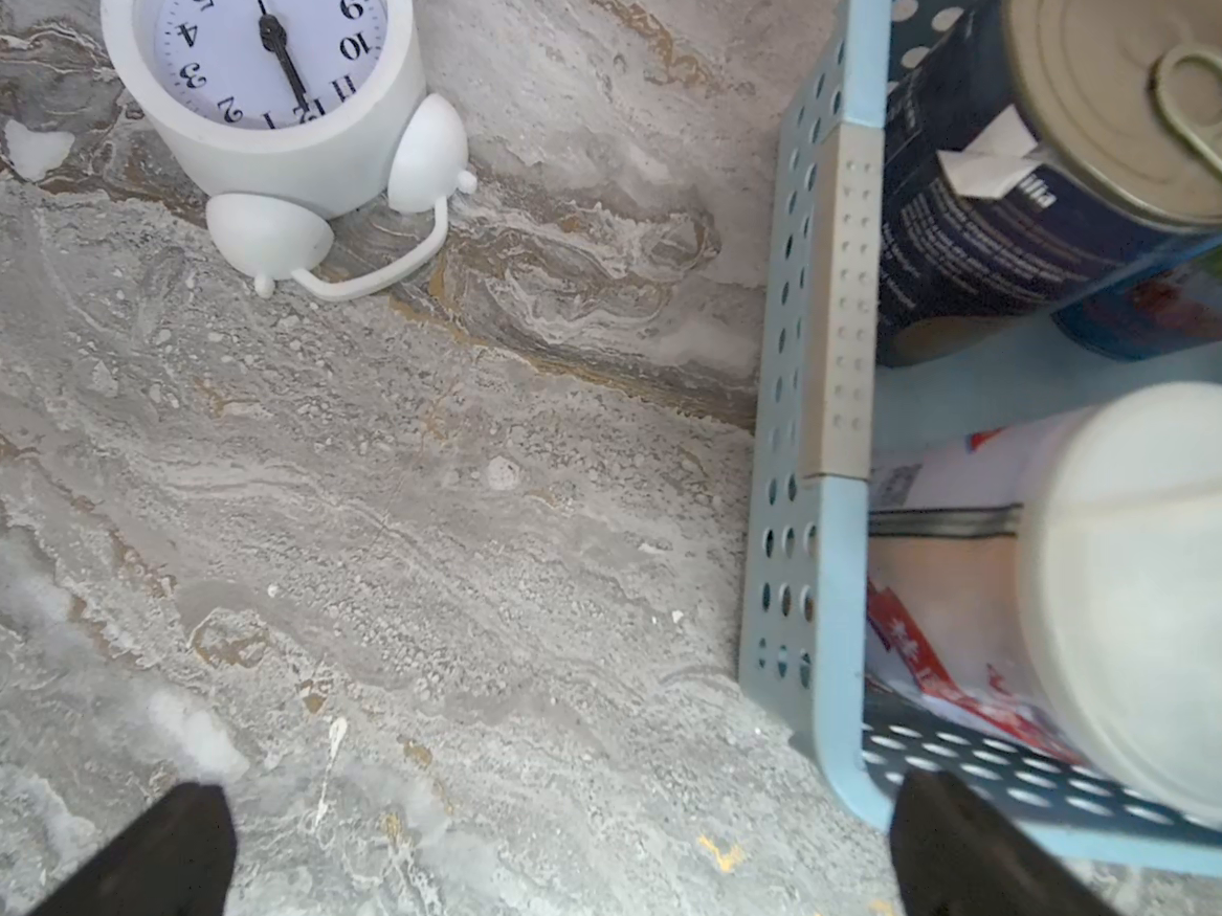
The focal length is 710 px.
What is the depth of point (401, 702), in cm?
21.0
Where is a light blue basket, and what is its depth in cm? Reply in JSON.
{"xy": [835, 416], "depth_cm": 15.3}
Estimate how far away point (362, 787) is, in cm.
20.5
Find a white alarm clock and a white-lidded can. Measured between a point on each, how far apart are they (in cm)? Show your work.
White alarm clock: at (256, 1), depth ≈ 21.3 cm
White-lidded can: at (1135, 563), depth ≈ 11.2 cm
Offset across the image ≈ 23.0 cm
Depth offset = 21.3 − 11.2 = 10.1 cm
Total distance = √(offset across the image² + depth offset²) = √(23.0² + 10.1²) = 25.1 cm
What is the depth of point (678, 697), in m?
0.219
